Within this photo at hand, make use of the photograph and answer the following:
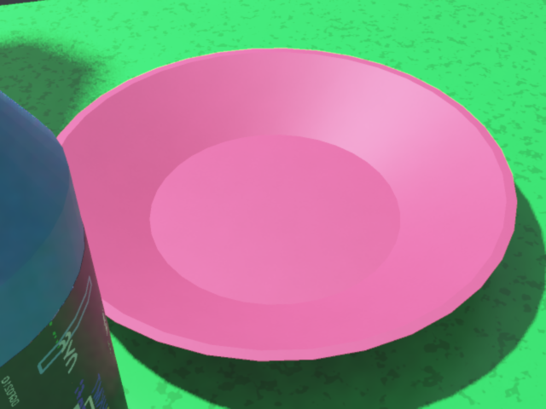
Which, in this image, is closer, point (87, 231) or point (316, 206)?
point (87, 231)

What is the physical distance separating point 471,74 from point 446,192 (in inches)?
3.74

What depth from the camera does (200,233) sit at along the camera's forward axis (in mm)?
226

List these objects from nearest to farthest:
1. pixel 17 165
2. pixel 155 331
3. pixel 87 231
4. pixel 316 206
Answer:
1. pixel 17 165
2. pixel 155 331
3. pixel 87 231
4. pixel 316 206

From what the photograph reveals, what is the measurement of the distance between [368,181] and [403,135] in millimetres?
22

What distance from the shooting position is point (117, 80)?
0.300 metres

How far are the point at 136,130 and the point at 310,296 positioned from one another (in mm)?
90

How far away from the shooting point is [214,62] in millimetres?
271

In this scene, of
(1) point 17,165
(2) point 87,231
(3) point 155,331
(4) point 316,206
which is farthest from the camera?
(4) point 316,206

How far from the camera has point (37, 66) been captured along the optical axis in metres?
0.309

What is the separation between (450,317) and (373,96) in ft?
0.303

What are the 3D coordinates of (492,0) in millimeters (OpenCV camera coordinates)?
(108, -101, 354)

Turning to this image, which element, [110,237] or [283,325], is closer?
[283,325]

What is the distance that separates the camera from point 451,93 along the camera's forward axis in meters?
0.293

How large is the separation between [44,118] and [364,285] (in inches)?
5.79

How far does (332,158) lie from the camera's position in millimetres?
254

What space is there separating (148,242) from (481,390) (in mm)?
106

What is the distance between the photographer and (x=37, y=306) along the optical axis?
0.332ft

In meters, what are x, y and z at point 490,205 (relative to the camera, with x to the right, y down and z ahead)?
(0.064, 0.000, 0.214)

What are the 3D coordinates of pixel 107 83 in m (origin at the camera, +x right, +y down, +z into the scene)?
(-0.068, -0.050, 0.298)

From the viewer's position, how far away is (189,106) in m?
0.263

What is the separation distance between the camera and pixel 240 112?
0.267 m
